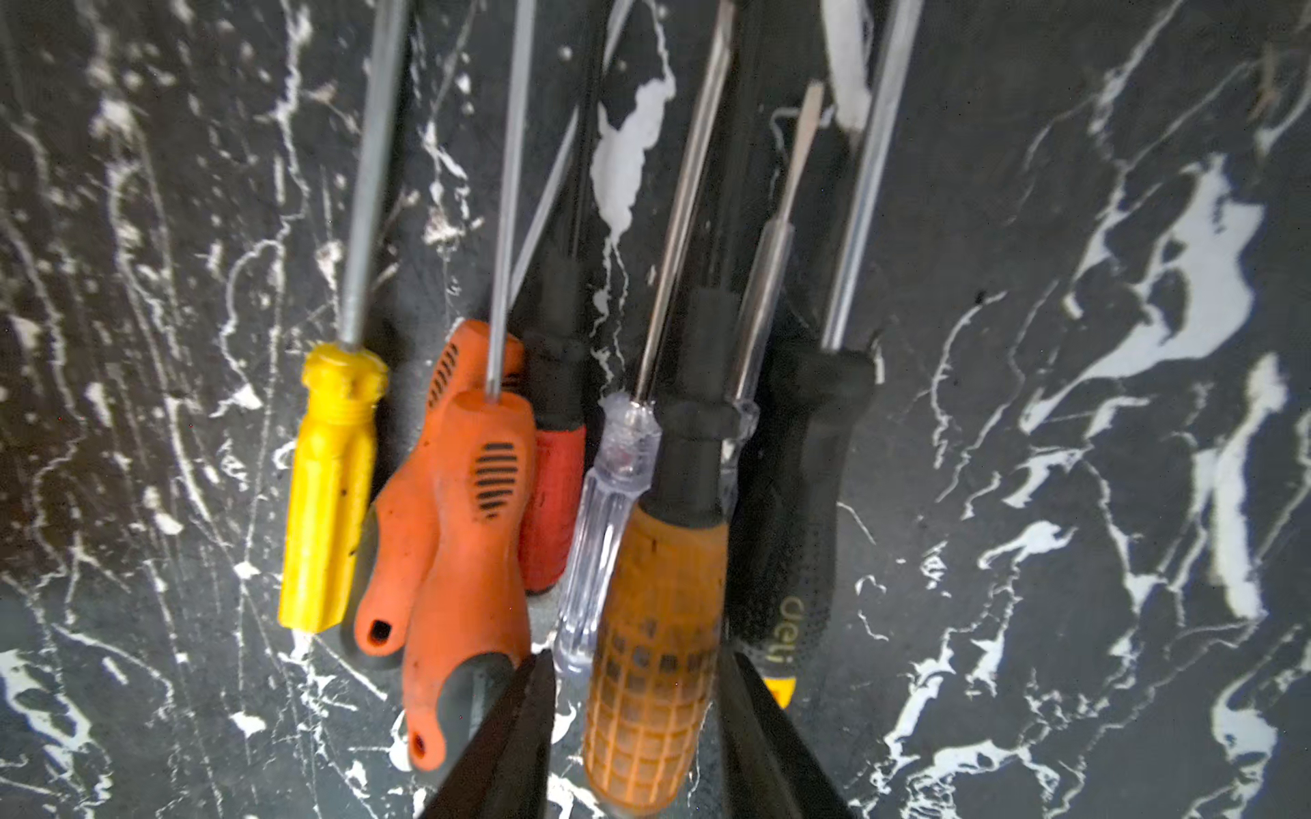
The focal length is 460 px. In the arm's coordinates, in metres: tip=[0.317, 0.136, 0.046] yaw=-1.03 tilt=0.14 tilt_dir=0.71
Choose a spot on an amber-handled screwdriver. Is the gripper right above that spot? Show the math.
Amber-handled screwdriver: pixel (659, 639)
Going straight down, the gripper lands at: (640, 677)
Gap right in the picture ≈ 0.003 m
Gap up in the picture ≈ 0.011 m
Picture right, in the arm's axes = (cos(yaw), sin(yaw)) = (cos(-1.03), sin(-1.03)) = (0.515, -0.857)
Picture up, in the arm's axes = (-sin(yaw), cos(yaw)) = (0.857, 0.515)
Move = gap right × picture right + gap up × picture up = 0.003 × (0.515, -0.857) + 0.011 × (0.857, 0.515) = (0.011, 0.003) m
Target = tip + move = (0.317, 0.136) + (0.011, 0.003) = (0.328, 0.139) m
Distance to move = √(0.011² + 0.003²) = 0.011 m
Lined up (within 0.02 m)? 0.011 < 0.02, so yes
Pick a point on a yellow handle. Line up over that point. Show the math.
Yellow handle: pixel (330, 490)
Going straight down, the gripper lands at: (640, 677)
Gap right in the picture ≈ -0.071 m
Gap up in the picture ≈ 0.029 m
Picture right, in the arm's axes = (cos(yaw), sin(yaw)) = (cos(-1.03), sin(-1.03)) = (0.515, -0.857)
Picture up, in the arm's axes = (-sin(yaw), cos(yaw)) = (0.857, 0.515)
Move = gap right × picture right + gap up × picture up = -0.071 × (0.515, -0.857) + 0.029 × (0.857, 0.515) = (-0.012, 0.076) m
Target = tip + move = (0.317, 0.136) + (-0.012, 0.076) = (0.305, 0.212) m
Distance to move = √((-0.012)² + 0.076²) = 0.077 m
Lined up before the move (within 0.02 m)? 0.077 ≥ 0.02, so no
